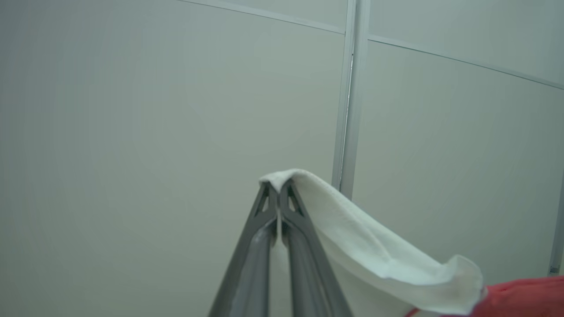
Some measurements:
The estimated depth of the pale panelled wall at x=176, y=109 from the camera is 46 cm.
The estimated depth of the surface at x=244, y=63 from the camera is 48 cm.
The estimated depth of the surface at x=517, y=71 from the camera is 65 cm.
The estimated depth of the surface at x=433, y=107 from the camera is 59 cm.
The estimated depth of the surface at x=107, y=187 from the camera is 45 cm.
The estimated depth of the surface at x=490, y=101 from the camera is 63 cm.
